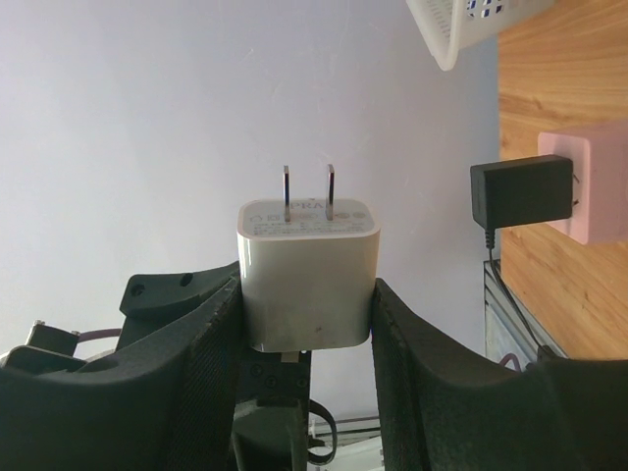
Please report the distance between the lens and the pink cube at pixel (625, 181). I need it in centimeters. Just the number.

21.1

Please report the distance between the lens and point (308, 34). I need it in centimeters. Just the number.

57.6

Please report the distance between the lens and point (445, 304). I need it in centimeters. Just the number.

71.5

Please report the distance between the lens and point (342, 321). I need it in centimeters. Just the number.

12.9

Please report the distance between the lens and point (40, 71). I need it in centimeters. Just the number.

60.6

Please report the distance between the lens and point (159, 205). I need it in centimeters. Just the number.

66.9

